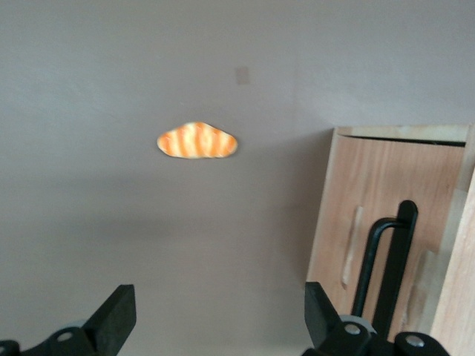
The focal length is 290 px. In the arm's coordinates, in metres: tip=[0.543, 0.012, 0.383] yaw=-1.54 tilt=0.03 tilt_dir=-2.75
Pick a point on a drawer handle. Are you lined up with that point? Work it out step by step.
Drawer handle: pixel (390, 260)
Where the gripper would land: (229, 171)
Offset right in the picture ≈ 0.173 m
Offset up in the picture ≈ -0.059 m
Picture right, in the arm's axes = (cos(yaw), sin(yaw)) = (cos(-1.54), sin(-1.54)) = (0.031, -1.000)
Picture up, in the arm's axes = (-sin(yaw), cos(yaw)) = (1.000, 0.031)
Move = offset right * picture right + offset up * picture up = 0.173 * (0.031, -1.000) + (-0.059) * (1.000, 0.031) = (-0.054, -0.175) m
Target = tip + move = (0.543, 0.012) + (-0.054, -0.175) = (0.489, -0.163) m
Distance to move = sqrt((-0.054)^2 + (-0.175)^2) = 0.183 m
Lined up (within 0.02 m)? 0.183 >= 0.02, so no
